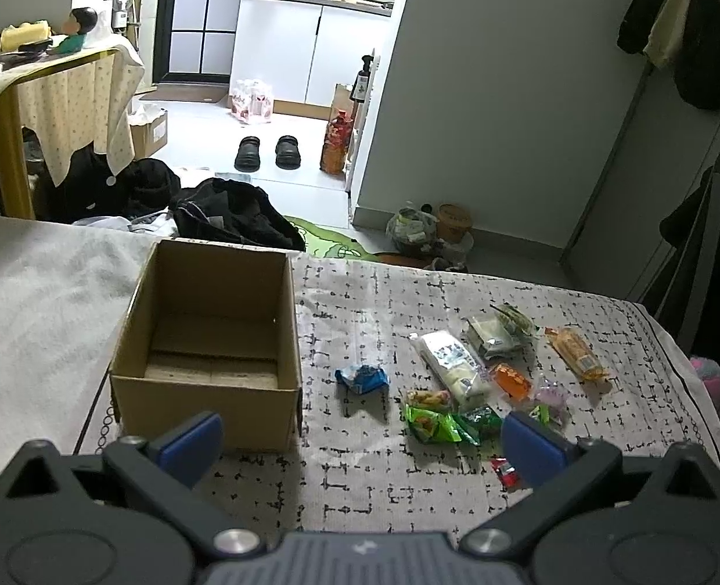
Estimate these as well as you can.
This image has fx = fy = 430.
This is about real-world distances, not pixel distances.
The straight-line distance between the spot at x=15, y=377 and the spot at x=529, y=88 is 157.2 cm.
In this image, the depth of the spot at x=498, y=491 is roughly 38.6 cm.
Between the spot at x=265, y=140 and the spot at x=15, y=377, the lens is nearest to the spot at x=15, y=377.
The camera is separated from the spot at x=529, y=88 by 130.3 cm.
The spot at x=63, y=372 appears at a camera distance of 39.7 cm.
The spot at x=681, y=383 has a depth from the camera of 54.5 cm.
